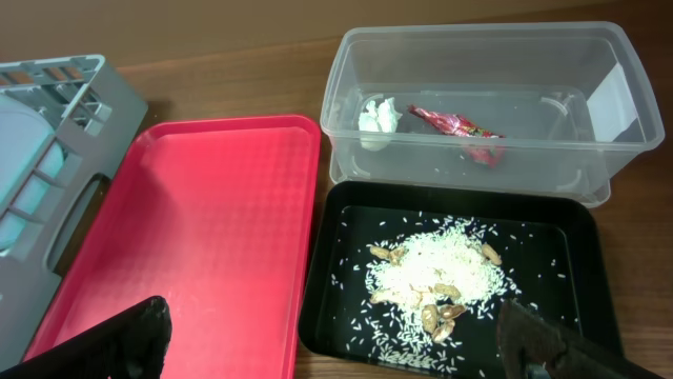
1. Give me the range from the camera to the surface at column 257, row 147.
~493 mm
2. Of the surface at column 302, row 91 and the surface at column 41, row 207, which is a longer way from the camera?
the surface at column 302, row 91
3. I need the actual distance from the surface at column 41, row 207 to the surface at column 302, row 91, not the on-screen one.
~380 mm
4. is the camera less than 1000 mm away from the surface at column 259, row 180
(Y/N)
Y
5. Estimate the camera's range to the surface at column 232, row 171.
~477 mm
